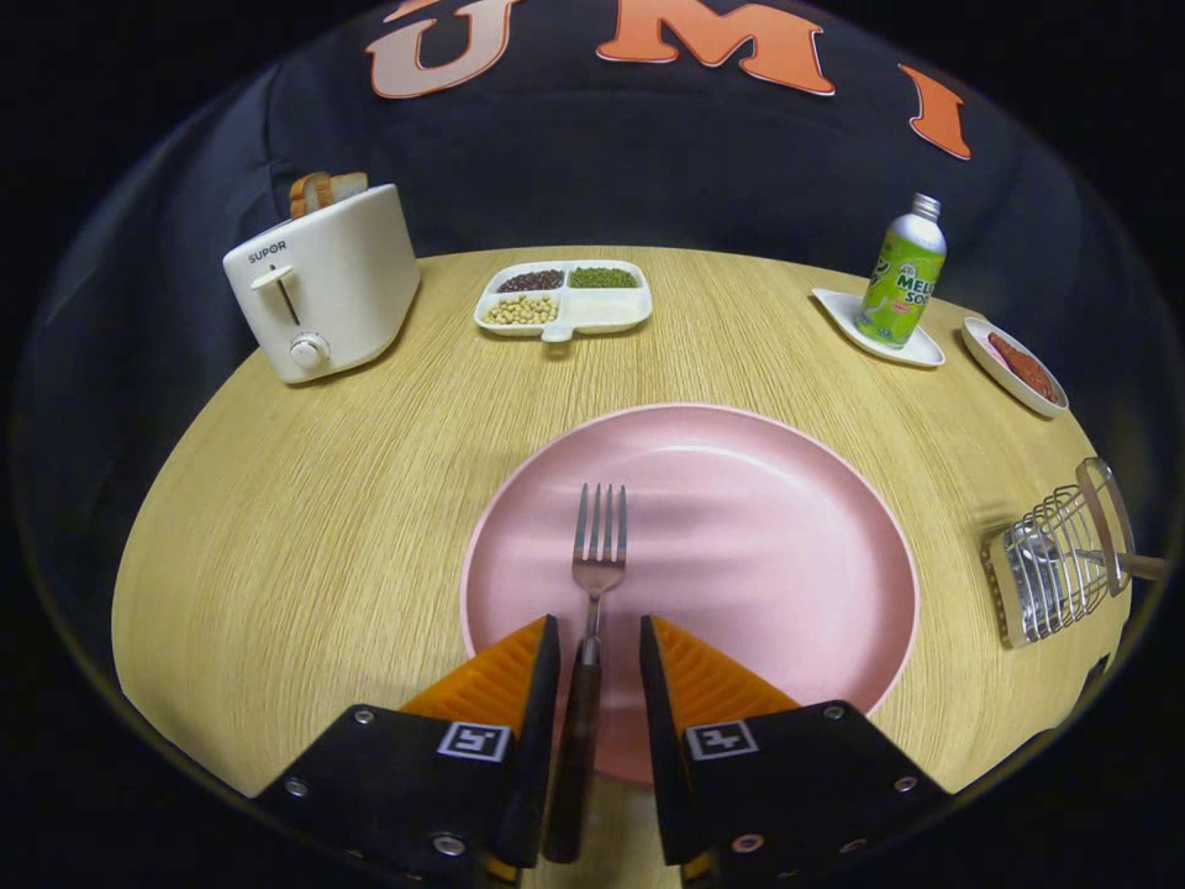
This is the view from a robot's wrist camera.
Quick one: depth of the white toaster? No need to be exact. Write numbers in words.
Two hundred twenty-one millimetres.
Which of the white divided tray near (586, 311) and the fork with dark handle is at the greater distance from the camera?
The white divided tray.
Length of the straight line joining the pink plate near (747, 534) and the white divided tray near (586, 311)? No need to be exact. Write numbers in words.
Two hundred forty-two millimetres.
